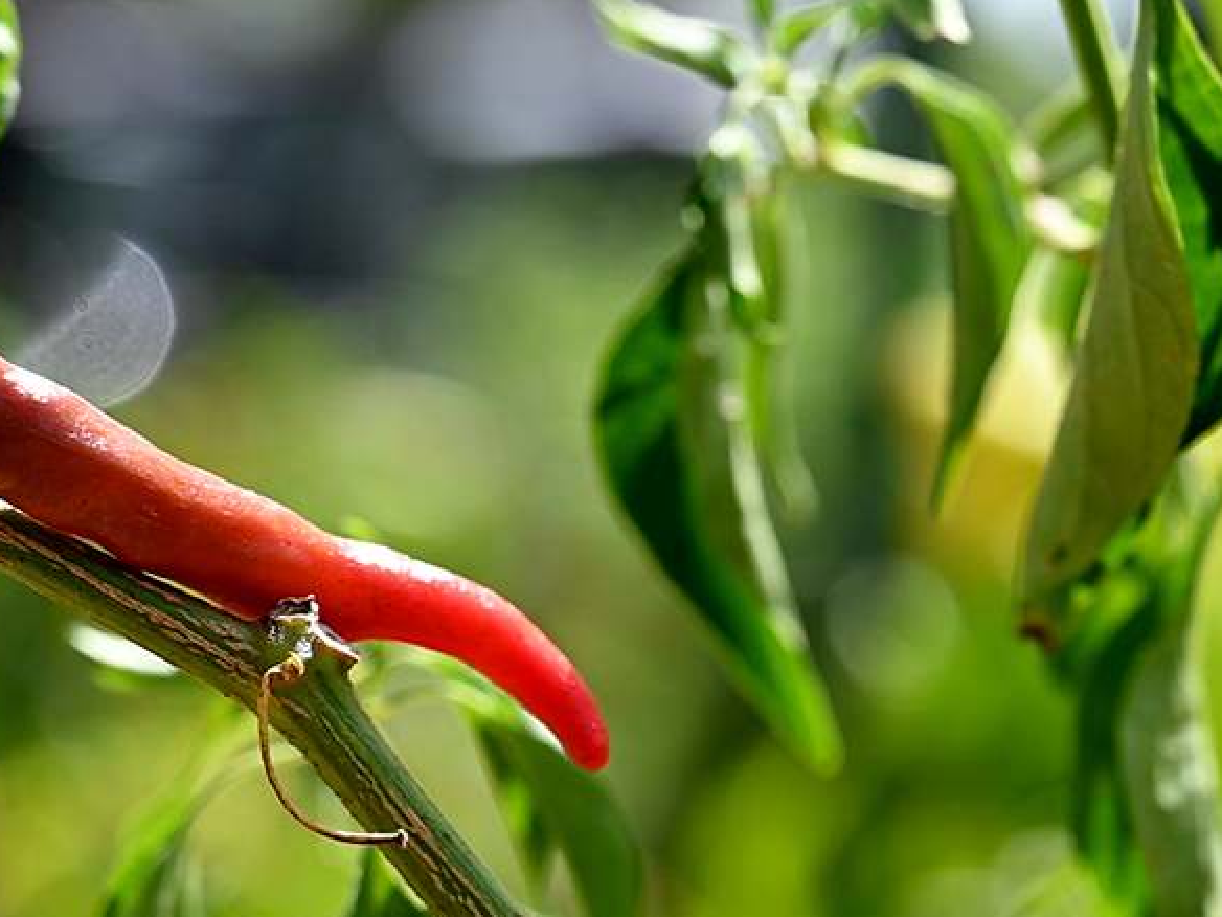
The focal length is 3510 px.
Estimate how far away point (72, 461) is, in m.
0.345
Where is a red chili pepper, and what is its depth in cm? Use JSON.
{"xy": [99, 457], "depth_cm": 34.6}
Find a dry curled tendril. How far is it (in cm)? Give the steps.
Location: (279, 677)
Edges: (285, 601), (333, 840)
Apparent size = sqrt((333 - 285)^2 + (840 - 601)^2) = 244 px
Physical size ≈ 2.4 cm
Distance from the camera = focal length * physical size / apparent size = 3510 * 2.4 / 244 = 34.5 cm
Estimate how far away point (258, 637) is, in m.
0.347
